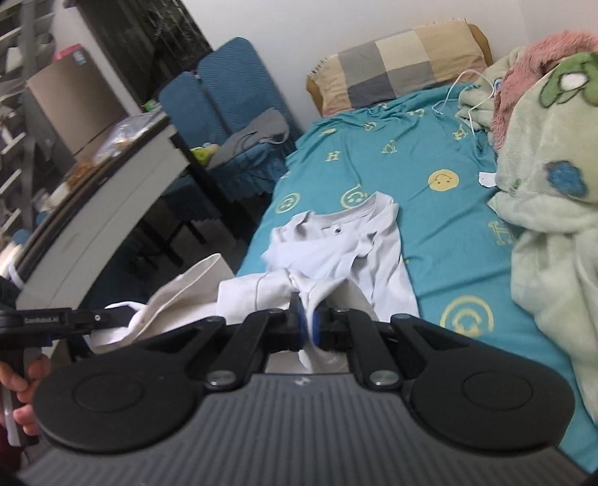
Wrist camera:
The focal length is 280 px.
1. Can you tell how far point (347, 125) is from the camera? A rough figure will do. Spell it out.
Ninety-one centimetres.
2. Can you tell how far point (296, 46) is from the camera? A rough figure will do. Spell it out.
One hundred sixteen centimetres.
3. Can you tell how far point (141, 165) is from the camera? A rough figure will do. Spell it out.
Seventy-six centimetres.
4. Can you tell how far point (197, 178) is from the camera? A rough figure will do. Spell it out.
Ninety-nine centimetres.
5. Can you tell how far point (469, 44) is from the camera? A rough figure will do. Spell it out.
Seventy-four centimetres.
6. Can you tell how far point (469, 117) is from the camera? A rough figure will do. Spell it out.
Sixty-one centimetres.
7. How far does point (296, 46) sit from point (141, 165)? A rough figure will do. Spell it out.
Ninety-four centimetres.
